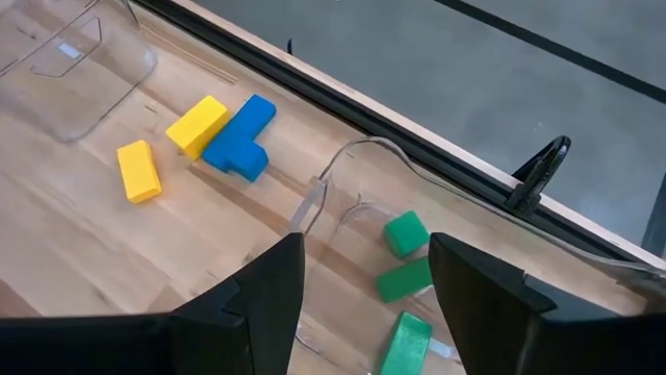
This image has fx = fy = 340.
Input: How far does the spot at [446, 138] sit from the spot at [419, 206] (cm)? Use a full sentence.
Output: In the real scene, the spot at [419, 206] and the spot at [446, 138] are separated by 110.3 centimeters, point to point.
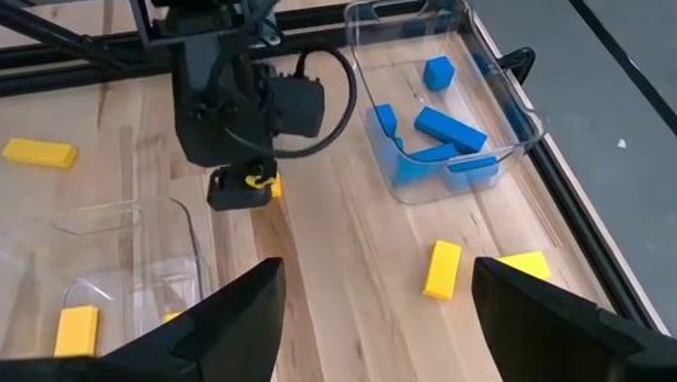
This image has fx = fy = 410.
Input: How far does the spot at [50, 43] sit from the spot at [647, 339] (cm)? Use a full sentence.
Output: In the real scene, the spot at [647, 339] and the spot at [50, 43] are separated by 63.6 centimeters, point to point.
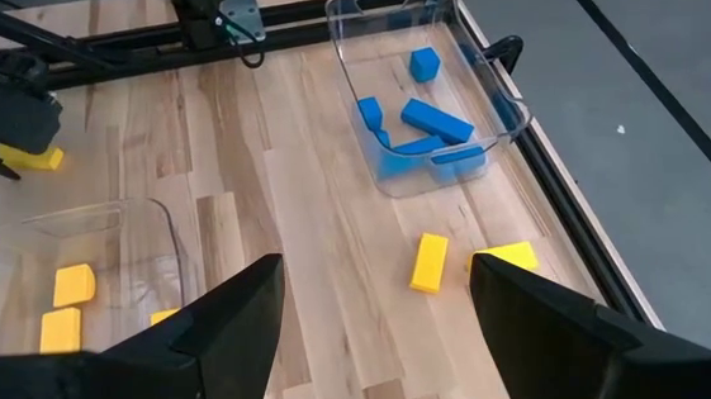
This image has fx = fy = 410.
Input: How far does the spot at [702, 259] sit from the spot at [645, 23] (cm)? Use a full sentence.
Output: In the real scene, the spot at [645, 23] and the spot at [702, 259] are separated by 121.8 centimeters, point to point.
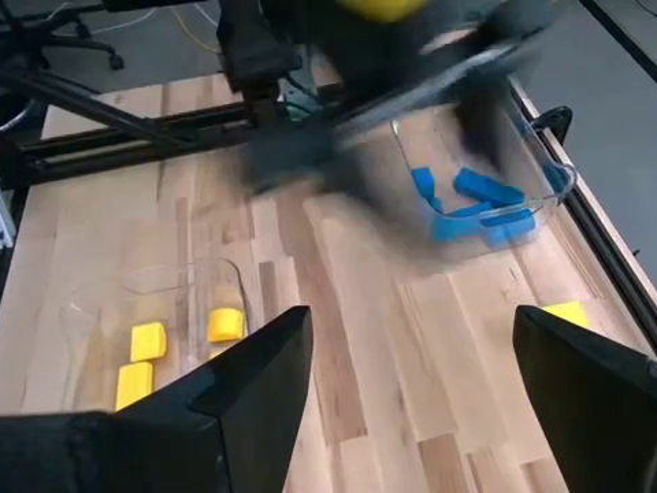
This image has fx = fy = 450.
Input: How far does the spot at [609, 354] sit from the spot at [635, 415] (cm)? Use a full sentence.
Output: In the real scene, the spot at [635, 415] and the spot at [609, 354] are separated by 1.5 centimeters, point to point.
